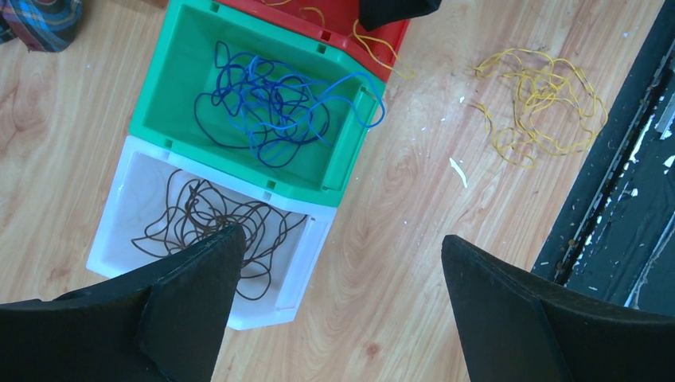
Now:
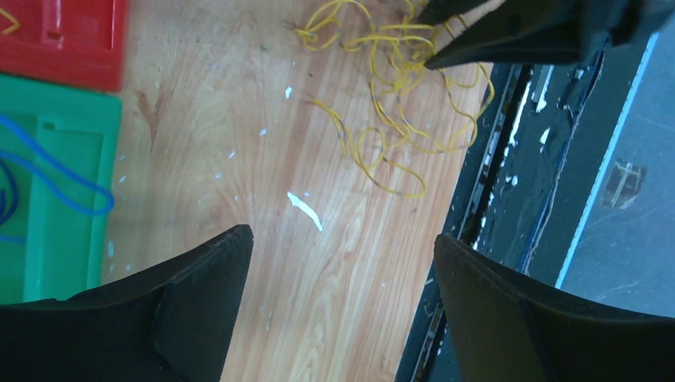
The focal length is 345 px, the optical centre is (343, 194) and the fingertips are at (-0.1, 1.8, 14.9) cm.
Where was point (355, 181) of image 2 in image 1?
[494, 161]
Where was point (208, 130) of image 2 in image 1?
[414, 113]
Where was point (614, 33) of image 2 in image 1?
out of view
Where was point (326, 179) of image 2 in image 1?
[475, 155]
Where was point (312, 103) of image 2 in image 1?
[475, 106]
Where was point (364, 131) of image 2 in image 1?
[505, 129]
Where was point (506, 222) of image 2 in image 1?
[624, 226]
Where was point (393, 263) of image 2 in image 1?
[514, 228]
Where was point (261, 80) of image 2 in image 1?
[448, 91]
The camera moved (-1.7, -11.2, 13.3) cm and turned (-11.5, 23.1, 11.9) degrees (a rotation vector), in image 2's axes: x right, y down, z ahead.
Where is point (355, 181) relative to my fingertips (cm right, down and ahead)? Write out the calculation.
In image 1: (494, 161)
Lens distortion: small
Without the rotation = (494, 161) rotated by (11.5, -23.1, -11.9) degrees = (333, 78)
Disparity in y = 78 - 181 = -103 px
Pixels from centre = 78 - 194 = -116 px
Depth = (focal length * move down - pixels from centre * move ahead) / disparity = (345 * (-11.2) - (-116) * 13.3) / (-103) = (-3864 - (-1542.8)) / (-103) = -2321.2 / (-103) = 22.5 cm
Right of the camera = (x - centre x) * depth / focal length = (355 - 343) * 22.5 / 345 = 0.8 cm
Down from the camera = (y - centre y) * depth / focal length = (181 - 194) * 22.5 / 345 = -0.8 cm
Offset = (right, down, depth) - fingertips = (0.8, -0.8, 22.5) - (-0.1, 1.8, 14.9) = (0.9, -2.6, 7.6) cm
Between the fingers? no
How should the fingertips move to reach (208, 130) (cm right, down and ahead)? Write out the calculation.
In image 1: (414, 113)
Lens distortion: small
Without the rotation = (414, 113) rotated by (11.5, -23.1, -11.9) degrees = (246, 34)
Disparity in y = 34 - 130 = -96 px
Pixels from centre = 34 - 194 = -160 px
Depth = (focal length * move down - pixels from centre * move ahead) / disparity = (345 * (-11.2) - (-160) * 13.3) / (-96) = (-3864 - (-2128)) / (-96) = -1736 / (-96) = 18.1 cm
Right of the camera = (x - centre x) * depth / focal length = (208 - 343) * 18.1 / 345 = -7.1 cm
Down from the camera = (y - centre y) * depth / focal length = (130 - 194) * 18.1 / 345 = -3.4 cm
Offset = (right, down, depth) - fingertips = (-7.1, -3.4, 18.1) - (-0.1, 1.8, 14.9) = (-7.0, -5.2, 3.2) cm
Between the fingers? no
